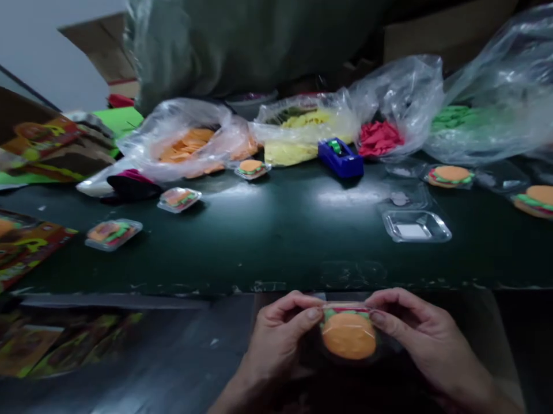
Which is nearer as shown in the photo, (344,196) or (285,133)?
(344,196)

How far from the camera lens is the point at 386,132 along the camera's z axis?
495 mm

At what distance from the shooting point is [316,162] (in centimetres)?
57.1

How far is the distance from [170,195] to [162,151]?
34.3cm

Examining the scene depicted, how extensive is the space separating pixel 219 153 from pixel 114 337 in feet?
4.00

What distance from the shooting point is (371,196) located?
0.38 metres

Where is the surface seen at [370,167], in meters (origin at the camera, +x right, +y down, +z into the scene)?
(0.259, -0.145, 0.480)

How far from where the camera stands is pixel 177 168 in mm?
557

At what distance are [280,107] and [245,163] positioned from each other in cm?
30.1

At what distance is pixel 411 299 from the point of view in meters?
0.18

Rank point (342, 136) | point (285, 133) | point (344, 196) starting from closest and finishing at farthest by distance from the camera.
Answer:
point (344, 196) < point (285, 133) < point (342, 136)

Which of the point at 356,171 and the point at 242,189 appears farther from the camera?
the point at 242,189

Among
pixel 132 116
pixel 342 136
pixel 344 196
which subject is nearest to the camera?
pixel 344 196

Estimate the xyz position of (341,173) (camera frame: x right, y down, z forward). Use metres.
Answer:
(0.157, -0.106, 0.424)

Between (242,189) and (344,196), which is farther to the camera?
(242,189)

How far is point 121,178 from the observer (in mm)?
543

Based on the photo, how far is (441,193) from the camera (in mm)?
362

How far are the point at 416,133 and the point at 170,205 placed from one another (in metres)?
0.62

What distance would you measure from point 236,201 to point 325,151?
0.29m

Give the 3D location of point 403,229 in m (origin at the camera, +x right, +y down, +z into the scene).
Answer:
(0.227, 0.052, 0.302)

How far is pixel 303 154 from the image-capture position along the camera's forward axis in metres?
0.53

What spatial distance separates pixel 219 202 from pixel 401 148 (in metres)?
0.49

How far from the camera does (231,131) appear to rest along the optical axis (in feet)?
1.98
